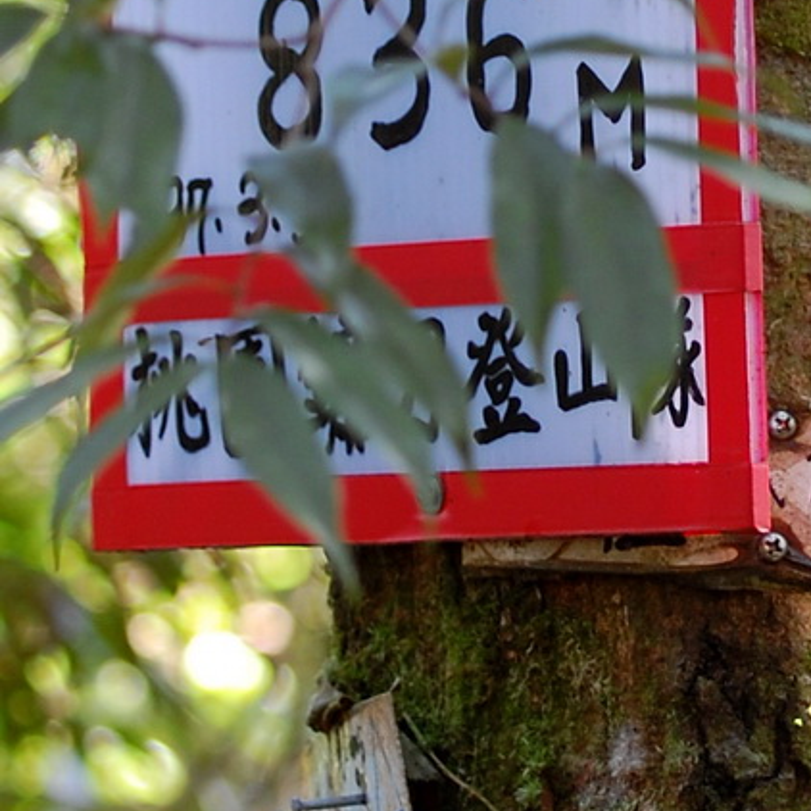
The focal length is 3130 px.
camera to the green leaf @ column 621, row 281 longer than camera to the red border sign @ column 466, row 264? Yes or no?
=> No.
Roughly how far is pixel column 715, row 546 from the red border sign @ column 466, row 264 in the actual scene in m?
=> Around 0.15 metres.
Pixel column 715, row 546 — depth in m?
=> Around 1.26 metres.
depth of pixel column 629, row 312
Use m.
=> Around 0.91 metres.
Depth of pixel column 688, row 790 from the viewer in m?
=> Around 1.26 metres.
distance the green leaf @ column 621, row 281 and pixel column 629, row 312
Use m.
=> Around 0.01 metres.
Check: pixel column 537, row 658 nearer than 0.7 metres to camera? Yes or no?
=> No.
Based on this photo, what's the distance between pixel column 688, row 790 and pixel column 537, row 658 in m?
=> Around 0.09 metres.
